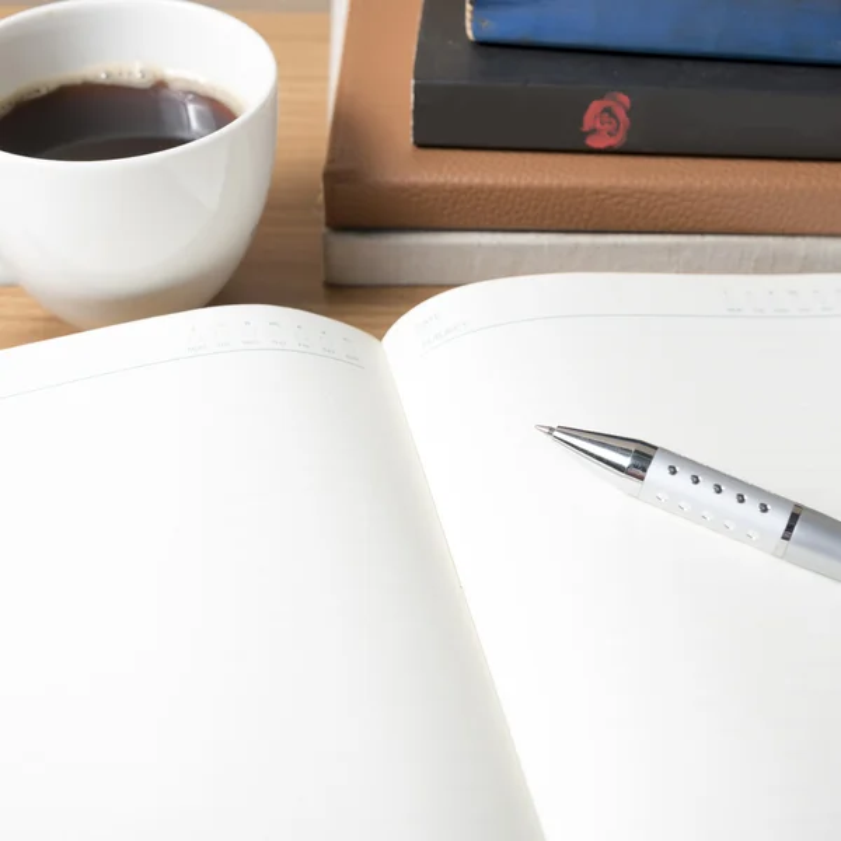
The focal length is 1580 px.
Between the pen grip with dots at pixel (716, 501) and the spot at pixel (59, 485), how far is it, in centimetres?
13.2

Estimate the camera's range to the pen grip with dots. [centimetres]
31.3

the spot at pixel (827, 359) further than 70 cm from cam
Reply YES or NO.
NO.

Compute the depth of the spot at pixel (227, 331) in camera coordinates. [centimetres]
34.6

From where this photo was taken, how far away is the spot at pixel (59, 485), in centimetres?
32.0

The spot at pixel (631, 317) is how far from the camera, in centimetres?
35.6

